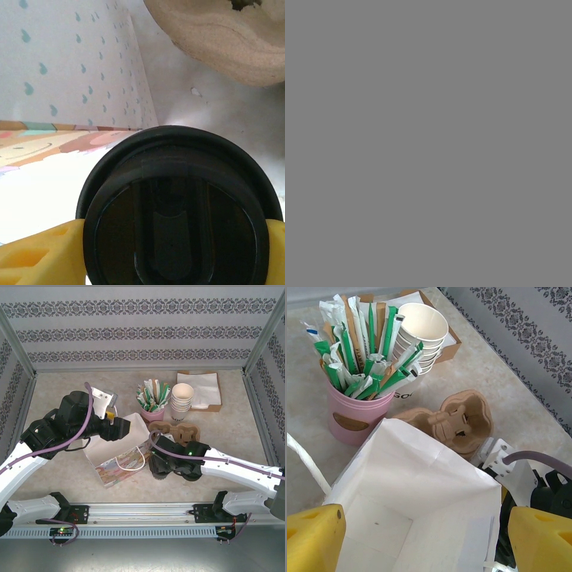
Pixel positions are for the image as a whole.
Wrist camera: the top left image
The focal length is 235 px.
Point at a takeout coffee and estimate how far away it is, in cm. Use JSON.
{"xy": [179, 220], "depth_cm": 8.2}
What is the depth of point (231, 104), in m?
0.199
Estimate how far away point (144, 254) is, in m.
0.083
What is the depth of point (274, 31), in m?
0.121
